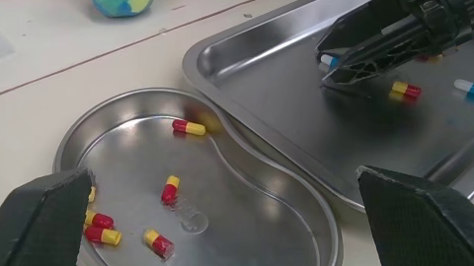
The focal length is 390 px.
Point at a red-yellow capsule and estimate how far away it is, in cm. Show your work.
Position in the image: (169, 193)
Edge pixels: (166, 204), (175, 177)
Apparent size = √((175 - 166)² + (204 - 177)²) = 28 px
Real size ≈ 1.7 cm
Distance from the camera = focal length × real size / apparent size = 390 × 1.7 / 28 = 23.7 cm
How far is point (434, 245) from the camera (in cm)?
7.0
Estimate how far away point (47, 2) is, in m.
0.421
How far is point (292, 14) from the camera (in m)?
0.352
